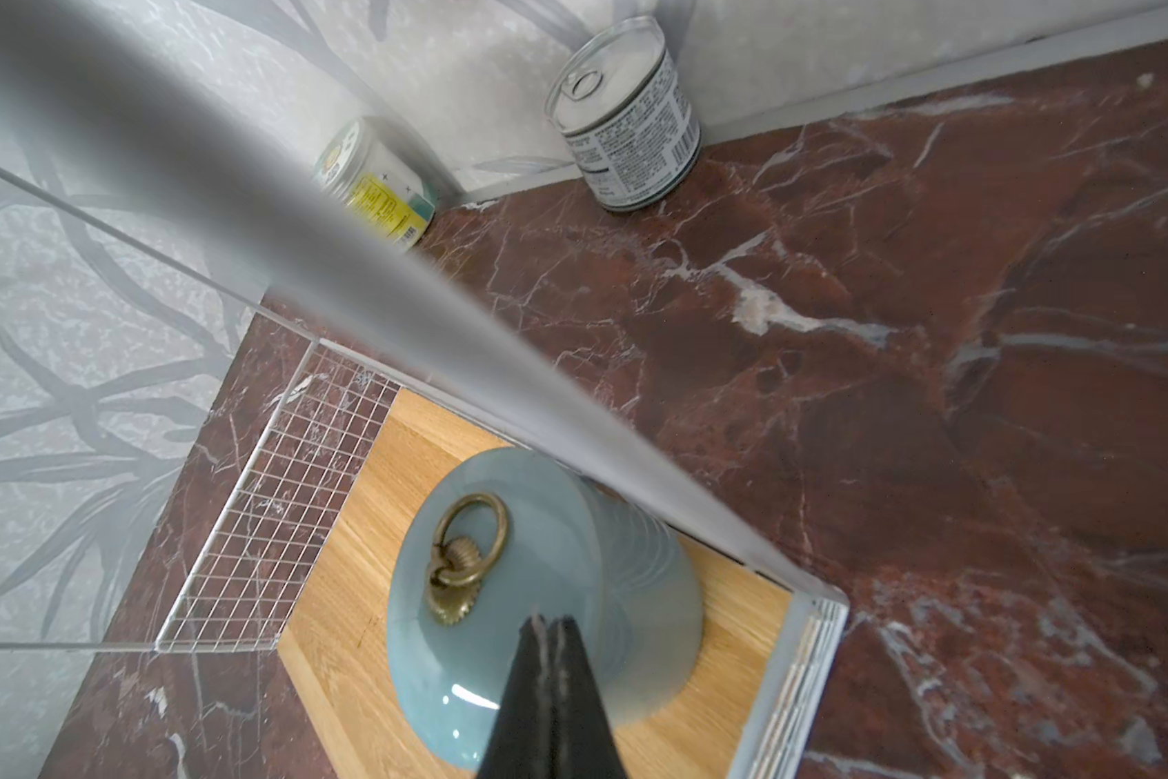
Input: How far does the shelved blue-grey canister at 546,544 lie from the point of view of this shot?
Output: 12.8 centimetres.
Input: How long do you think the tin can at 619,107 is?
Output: 9.4 centimetres.
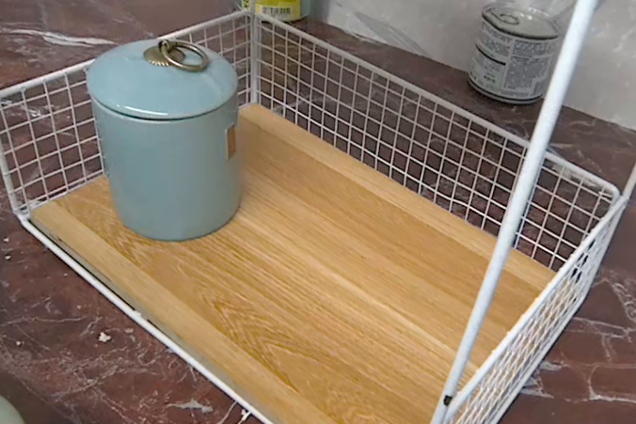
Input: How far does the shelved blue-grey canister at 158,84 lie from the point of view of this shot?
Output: 34.1 centimetres.
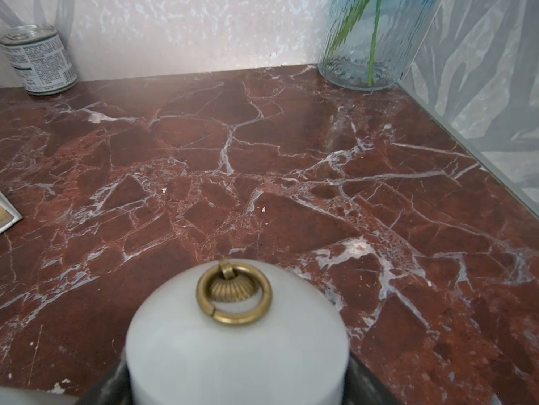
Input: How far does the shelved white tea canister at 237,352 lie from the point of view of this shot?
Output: 6.5 centimetres.
